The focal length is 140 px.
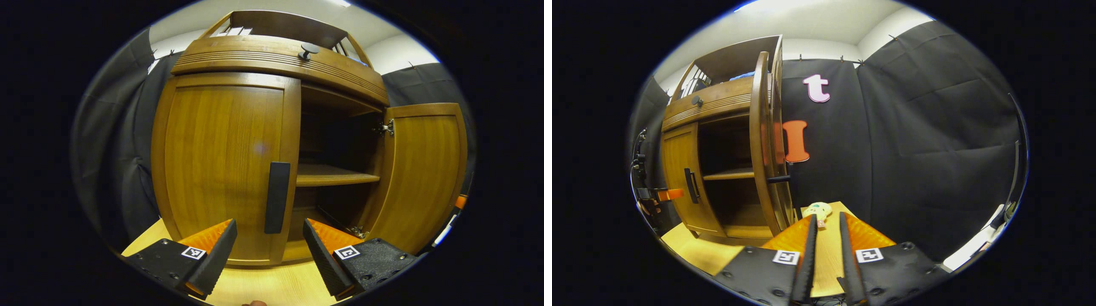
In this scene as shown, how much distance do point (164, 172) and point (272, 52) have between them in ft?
1.192

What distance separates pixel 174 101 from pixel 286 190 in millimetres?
293

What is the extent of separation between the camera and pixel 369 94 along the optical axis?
9.87 inches

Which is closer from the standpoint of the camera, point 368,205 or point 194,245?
point 194,245

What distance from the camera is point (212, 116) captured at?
21.8cm

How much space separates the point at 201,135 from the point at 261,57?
21.8 centimetres

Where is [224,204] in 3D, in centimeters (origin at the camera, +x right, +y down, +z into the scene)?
(-9.1, 11.1, 24.3)

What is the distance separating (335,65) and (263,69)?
0.185 m

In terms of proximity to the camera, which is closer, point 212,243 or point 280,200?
point 212,243

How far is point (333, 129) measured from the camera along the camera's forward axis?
0.544 m

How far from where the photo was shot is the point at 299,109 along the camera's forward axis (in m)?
0.246

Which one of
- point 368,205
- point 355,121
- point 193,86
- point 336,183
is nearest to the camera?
point 193,86

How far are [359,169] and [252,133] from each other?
365 millimetres

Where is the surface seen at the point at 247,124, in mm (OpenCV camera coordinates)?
(-41, -63, 232)

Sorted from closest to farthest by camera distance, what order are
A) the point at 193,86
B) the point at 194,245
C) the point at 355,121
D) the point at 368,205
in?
1. the point at 194,245
2. the point at 193,86
3. the point at 368,205
4. the point at 355,121

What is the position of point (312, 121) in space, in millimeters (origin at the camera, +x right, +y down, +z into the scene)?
(190, -169, 578)

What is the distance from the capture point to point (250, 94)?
224 millimetres

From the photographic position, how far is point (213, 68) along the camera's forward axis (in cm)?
20.1

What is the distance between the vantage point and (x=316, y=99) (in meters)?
0.330

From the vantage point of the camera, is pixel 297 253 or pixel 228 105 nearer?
pixel 228 105

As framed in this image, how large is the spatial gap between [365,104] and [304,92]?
0.570 feet

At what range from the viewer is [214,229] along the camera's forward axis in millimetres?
112

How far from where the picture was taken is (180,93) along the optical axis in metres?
0.197
